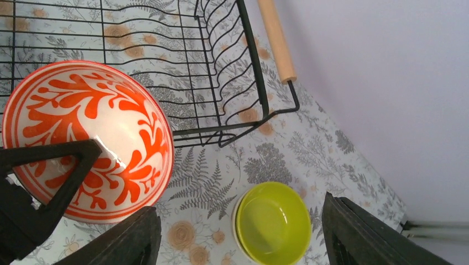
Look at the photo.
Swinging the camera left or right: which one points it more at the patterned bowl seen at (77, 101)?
Left.

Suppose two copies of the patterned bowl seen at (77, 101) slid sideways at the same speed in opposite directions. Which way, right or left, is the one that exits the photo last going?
Right.

